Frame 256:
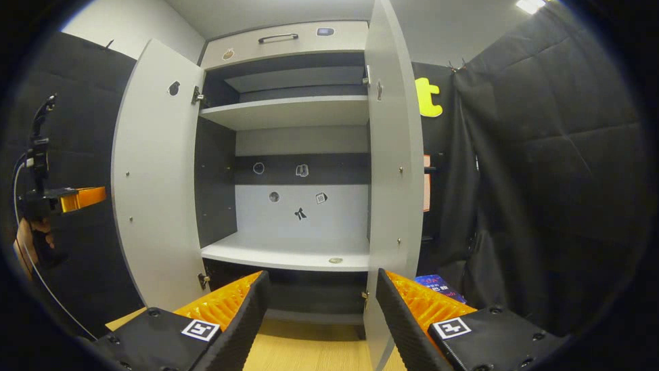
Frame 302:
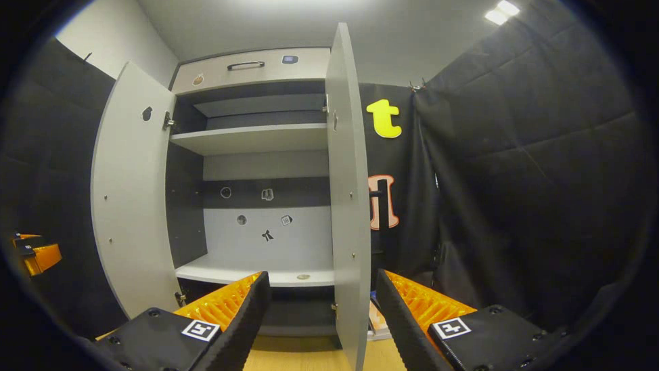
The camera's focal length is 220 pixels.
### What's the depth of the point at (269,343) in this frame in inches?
18

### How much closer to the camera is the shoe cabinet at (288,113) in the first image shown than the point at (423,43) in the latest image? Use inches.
18

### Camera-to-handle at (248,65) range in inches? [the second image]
19

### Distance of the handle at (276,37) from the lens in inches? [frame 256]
17

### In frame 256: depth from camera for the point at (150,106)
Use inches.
13

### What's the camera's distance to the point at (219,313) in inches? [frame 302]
3

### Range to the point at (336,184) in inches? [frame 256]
28

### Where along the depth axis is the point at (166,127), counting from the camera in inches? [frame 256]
14

